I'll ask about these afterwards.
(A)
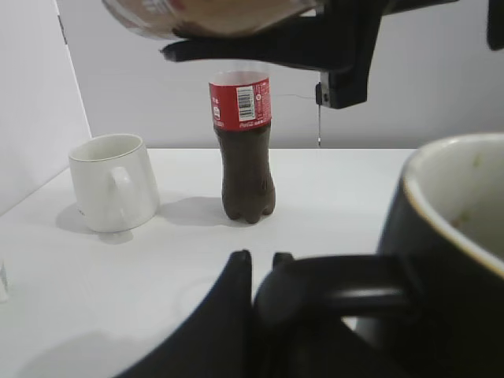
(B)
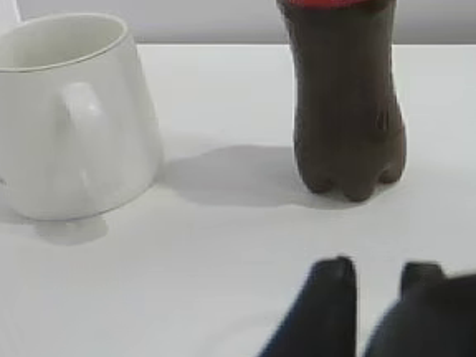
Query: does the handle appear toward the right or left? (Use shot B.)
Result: Left
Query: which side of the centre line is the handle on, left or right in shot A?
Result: Left
